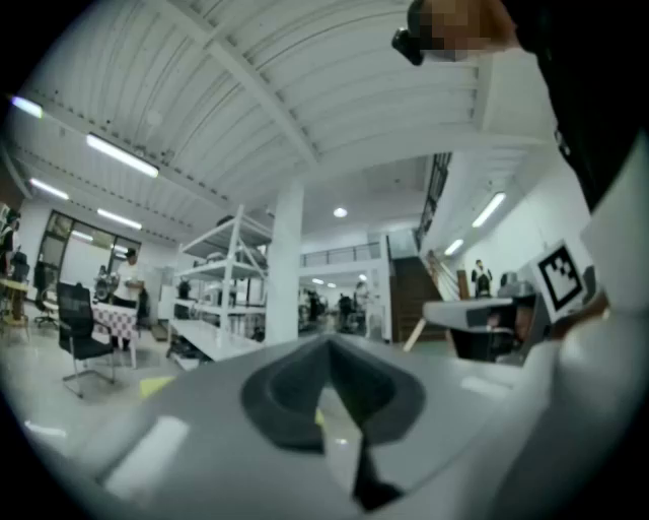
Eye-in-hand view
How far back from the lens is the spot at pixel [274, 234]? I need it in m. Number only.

1.64

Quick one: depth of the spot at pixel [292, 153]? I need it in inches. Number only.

66

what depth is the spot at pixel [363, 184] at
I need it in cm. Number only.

549

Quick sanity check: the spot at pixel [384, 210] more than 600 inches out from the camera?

no

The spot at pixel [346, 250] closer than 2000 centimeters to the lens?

yes

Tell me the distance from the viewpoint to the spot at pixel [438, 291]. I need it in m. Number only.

3.44

